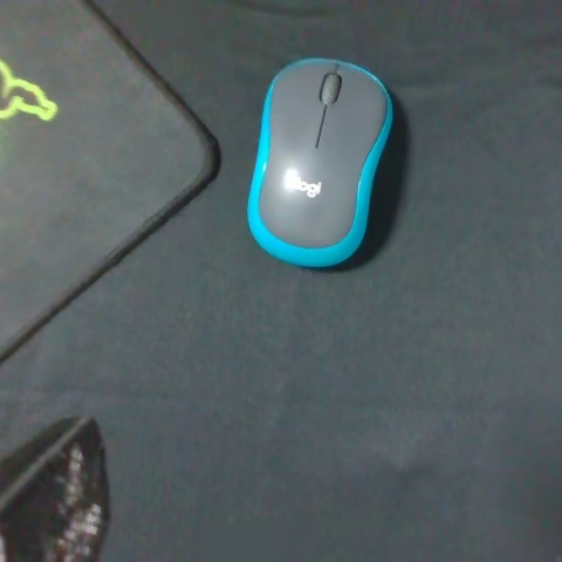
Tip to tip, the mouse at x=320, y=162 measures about 9.7 centimetres.
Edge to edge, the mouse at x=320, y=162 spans 5.3 centimetres.
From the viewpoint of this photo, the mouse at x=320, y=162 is 30.7 centimetres away.
